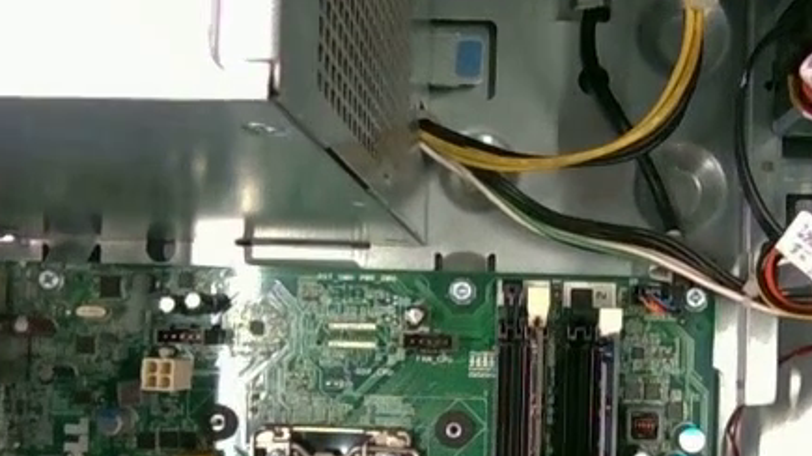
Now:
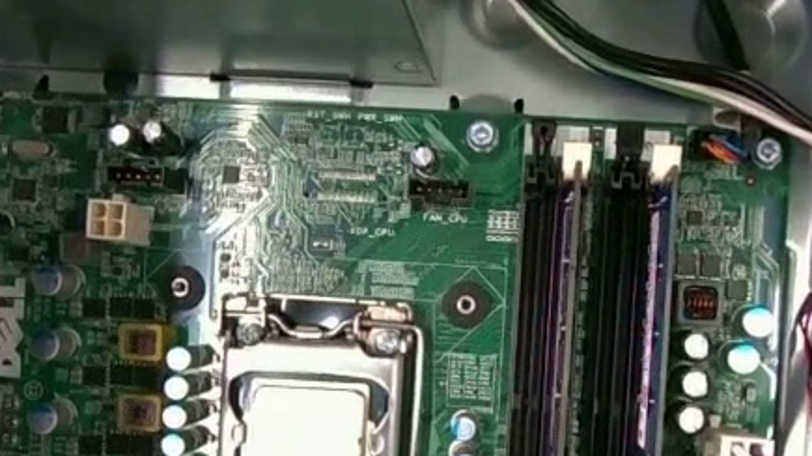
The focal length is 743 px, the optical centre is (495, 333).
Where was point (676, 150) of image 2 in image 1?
[618, 313]
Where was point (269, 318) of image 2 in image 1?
[292, 447]
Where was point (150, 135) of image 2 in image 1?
[191, 304]
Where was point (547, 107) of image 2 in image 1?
[516, 260]
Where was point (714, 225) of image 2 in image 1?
[654, 358]
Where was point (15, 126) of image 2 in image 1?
[77, 293]
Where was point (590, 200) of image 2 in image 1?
[553, 341]
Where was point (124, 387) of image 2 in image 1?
out of view
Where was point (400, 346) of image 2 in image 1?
out of view
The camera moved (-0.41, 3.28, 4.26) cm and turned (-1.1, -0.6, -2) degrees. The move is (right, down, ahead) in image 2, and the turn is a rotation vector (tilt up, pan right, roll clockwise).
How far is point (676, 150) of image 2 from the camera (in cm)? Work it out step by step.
Same point in image 1: (618, 313)
Lens distortion: small
With the camera's turn undone = (618, 313) rotated by (1.1, 0.6, 2) degrees = (627, 303)
Parallax in y = 303 - 150 = 153 px
Pixels from centre = 303 - 333 = -30 px
Depth = (focal length * move down - pixels from centre * move ahead) / parallax = (743 * 3.28 - (-30) * 4.26) / 153 = (2437.04 - (-127.8)) / 153 = 2564.84 / 153 = 16.8 cm
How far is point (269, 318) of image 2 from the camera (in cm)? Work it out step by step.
Same point in image 1: (292, 447)
Lens distortion: small
With the camera's turn undone = (292, 447) rotated by (1.1, 0.6, 2) degrees = (297, 425)
Parallax in y = 425 - 318 = 107 px
Pixels from centre = 425 - 333 = 92 px
Depth = (focal length * move down - pixels from centre * move ahead) / parallax = (743 * 3.28 - 92 * 4.26) / 107 = (2437.04 - 391.92) / 107 = 2045.12 / 107 = 19.1 cm
